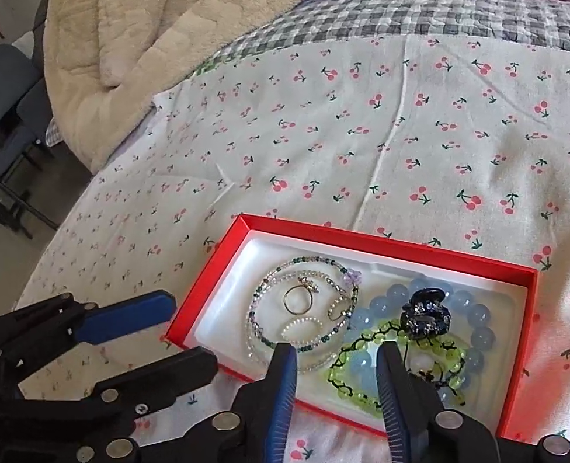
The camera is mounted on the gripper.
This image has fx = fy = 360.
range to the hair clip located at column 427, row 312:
0.150 m
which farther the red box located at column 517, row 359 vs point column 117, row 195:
point column 117, row 195
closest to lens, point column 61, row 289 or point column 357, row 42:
point column 357, row 42
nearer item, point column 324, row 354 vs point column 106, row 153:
point column 324, row 354
